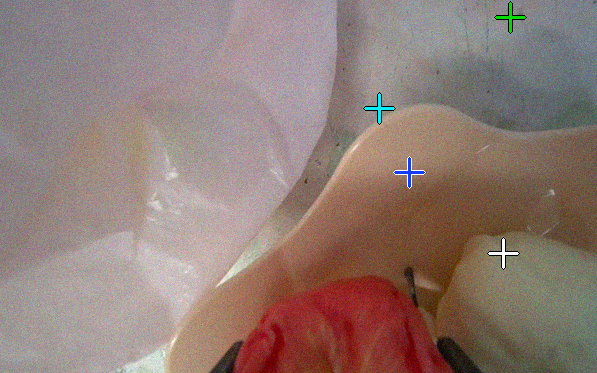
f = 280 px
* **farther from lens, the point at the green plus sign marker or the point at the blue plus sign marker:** The point at the green plus sign marker
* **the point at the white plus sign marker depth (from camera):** 92 millimetres
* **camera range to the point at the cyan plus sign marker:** 151 millimetres
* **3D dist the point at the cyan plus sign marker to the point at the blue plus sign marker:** 62 millimetres
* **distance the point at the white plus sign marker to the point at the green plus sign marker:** 123 millimetres
